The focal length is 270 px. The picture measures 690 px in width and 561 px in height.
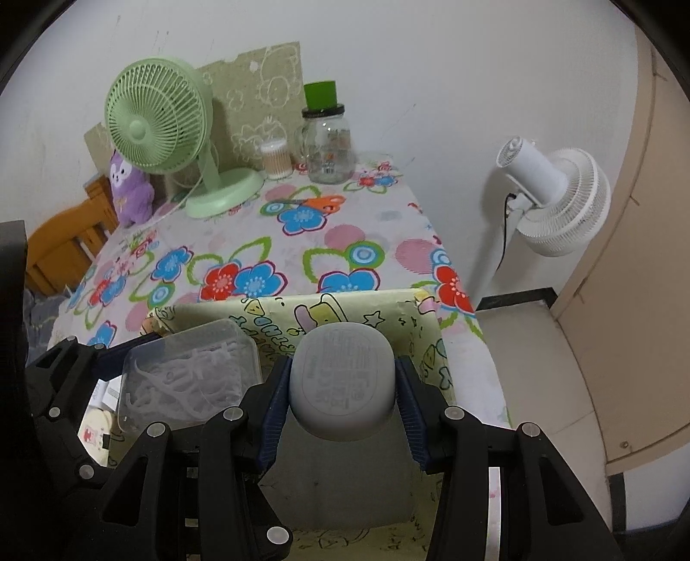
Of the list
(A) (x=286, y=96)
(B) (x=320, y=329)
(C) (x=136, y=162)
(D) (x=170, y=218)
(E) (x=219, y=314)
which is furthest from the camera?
(D) (x=170, y=218)

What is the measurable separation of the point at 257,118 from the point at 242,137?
5.6cm

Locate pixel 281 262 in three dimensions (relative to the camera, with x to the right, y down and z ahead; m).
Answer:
(-0.077, -0.041, 0.325)

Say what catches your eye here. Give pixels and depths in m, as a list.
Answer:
- grey rounded case (343, 384): 0.100 m

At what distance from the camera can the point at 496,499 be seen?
13.5 cm

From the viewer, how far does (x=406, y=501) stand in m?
0.14

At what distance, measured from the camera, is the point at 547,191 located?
1.340 feet

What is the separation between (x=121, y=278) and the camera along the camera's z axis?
0.35m

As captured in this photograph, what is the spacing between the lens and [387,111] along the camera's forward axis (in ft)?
1.53

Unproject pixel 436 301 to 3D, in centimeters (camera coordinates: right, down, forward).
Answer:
(9.7, 0.6, 26.6)

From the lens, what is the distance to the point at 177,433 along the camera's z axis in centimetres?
6.8

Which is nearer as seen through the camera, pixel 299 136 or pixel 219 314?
pixel 219 314

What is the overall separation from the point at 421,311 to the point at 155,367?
0.523 ft

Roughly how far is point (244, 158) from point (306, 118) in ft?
0.76

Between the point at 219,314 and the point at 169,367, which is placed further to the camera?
the point at 219,314

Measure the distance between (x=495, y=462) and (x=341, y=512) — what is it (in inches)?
5.53

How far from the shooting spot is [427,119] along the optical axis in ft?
1.56

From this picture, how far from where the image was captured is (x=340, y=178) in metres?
0.44
